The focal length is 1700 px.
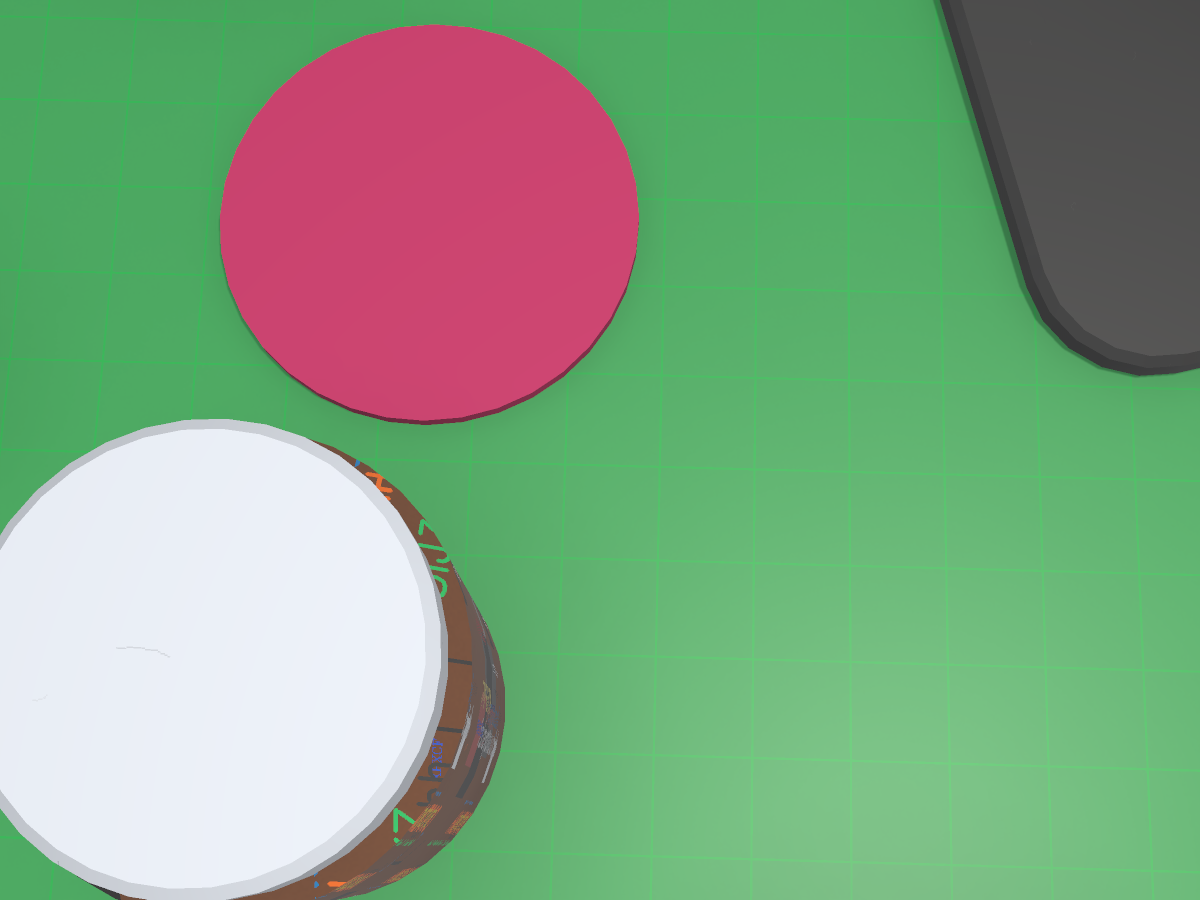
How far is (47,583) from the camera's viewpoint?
24.3cm

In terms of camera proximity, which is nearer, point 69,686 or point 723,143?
point 69,686

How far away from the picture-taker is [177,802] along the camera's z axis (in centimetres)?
23.6

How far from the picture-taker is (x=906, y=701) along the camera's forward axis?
1.139 ft

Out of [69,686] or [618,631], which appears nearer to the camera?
[69,686]

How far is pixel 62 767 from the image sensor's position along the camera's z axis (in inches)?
9.34

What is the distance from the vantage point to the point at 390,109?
37.3 centimetres

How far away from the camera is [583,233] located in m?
0.366

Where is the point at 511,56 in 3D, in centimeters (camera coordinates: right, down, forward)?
(-2.0, -8.7, 37.5)

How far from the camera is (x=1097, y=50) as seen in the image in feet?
1.209

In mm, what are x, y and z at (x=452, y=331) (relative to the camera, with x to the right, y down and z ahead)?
(-31, -25, 361)

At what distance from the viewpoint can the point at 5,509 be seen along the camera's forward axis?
357 mm

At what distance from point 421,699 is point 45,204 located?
0.187 m

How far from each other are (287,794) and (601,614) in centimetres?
12.4

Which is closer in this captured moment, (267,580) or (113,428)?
(267,580)

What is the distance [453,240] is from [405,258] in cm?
1.1

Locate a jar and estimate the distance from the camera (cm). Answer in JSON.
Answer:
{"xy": [237, 671], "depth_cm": 24.0}

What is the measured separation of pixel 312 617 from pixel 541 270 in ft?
0.460
